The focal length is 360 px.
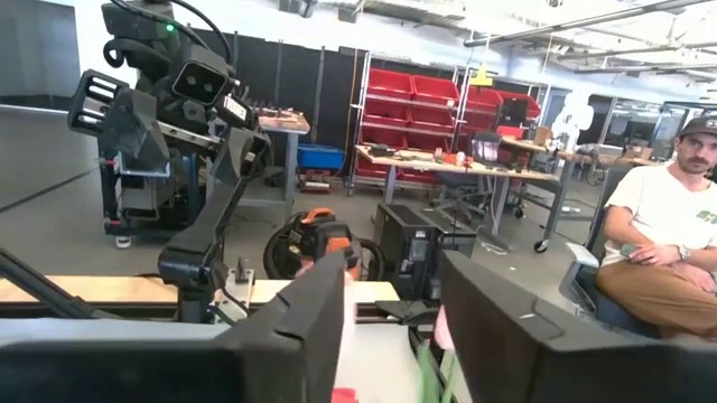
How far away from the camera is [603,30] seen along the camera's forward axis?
4555 mm

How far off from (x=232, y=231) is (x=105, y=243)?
2.798 ft

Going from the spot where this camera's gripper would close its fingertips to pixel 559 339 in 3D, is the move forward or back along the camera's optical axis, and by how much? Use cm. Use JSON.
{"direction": "back", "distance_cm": 5.0}

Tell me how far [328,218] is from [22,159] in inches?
149.35

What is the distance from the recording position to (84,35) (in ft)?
13.809

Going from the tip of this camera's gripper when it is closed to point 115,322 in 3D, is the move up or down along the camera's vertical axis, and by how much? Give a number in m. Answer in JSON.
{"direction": "down", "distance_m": 0.159}

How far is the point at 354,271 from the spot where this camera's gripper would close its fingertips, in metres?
1.895

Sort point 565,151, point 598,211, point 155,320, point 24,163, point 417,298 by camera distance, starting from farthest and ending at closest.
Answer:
point 24,163 → point 565,151 → point 417,298 → point 598,211 → point 155,320

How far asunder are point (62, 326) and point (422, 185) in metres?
3.792

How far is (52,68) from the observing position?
166.51 inches

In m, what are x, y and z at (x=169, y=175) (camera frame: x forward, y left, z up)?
(2.493, 1.317, 0.197)

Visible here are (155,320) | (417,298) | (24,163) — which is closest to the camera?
(155,320)

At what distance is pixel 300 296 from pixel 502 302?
41 millimetres

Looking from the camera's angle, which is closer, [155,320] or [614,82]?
[155,320]

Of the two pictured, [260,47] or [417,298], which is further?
[260,47]

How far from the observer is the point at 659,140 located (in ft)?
15.096

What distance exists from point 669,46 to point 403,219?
485.7 cm

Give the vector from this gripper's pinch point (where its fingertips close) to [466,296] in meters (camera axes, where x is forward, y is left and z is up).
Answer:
(-0.024, -0.015, -0.003)

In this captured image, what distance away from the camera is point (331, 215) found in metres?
1.948

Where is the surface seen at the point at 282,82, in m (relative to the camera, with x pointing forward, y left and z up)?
(4.108, 0.877, 1.381)

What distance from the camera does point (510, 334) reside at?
0.066 m

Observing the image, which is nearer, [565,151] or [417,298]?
[417,298]

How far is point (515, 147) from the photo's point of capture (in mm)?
3613

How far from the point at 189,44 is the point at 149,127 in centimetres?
10.9

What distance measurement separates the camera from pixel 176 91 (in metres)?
0.364

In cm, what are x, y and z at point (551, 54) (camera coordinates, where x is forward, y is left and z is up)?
(478.7, -255.6, 199.3)

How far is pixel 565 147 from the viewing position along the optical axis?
3213 mm
